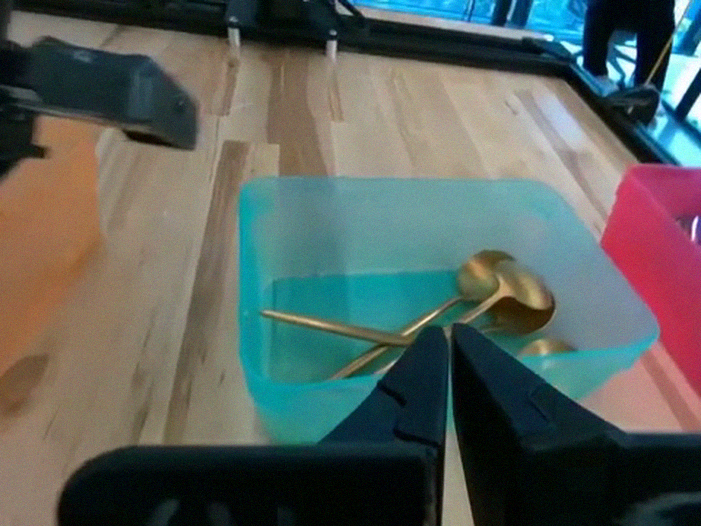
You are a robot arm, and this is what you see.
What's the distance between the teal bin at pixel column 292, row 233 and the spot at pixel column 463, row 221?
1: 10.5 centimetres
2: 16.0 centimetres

1

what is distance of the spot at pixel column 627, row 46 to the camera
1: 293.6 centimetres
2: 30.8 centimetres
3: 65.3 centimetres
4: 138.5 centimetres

1

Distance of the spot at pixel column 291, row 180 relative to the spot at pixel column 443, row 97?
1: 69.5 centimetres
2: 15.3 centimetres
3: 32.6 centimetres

3

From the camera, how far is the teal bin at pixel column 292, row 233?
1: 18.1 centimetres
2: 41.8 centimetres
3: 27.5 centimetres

3

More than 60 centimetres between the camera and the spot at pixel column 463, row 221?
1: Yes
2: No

2

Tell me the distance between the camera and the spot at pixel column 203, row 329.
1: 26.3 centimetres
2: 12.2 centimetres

1

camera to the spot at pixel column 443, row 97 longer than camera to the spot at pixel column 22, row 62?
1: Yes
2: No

1

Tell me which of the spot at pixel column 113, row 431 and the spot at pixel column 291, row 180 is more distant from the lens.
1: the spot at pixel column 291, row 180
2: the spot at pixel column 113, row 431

1

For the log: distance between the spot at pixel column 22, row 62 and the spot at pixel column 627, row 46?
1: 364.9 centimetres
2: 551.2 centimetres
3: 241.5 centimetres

1

